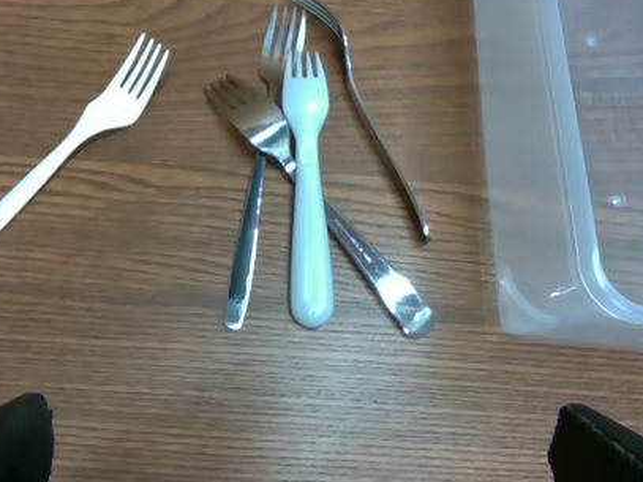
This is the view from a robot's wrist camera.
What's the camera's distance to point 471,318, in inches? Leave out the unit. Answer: 10.9
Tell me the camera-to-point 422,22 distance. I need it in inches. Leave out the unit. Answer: 13.5
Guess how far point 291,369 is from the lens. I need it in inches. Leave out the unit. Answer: 10.0
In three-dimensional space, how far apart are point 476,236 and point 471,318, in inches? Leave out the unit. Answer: 1.9
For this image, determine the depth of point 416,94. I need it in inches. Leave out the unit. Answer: 12.7
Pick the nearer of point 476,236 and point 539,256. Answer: point 539,256
